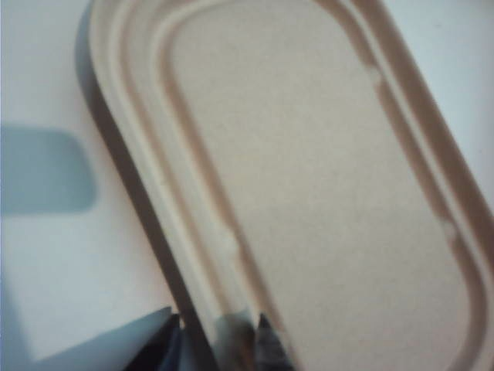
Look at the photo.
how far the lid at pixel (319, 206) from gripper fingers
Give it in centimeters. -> Looks like 5.4 cm.
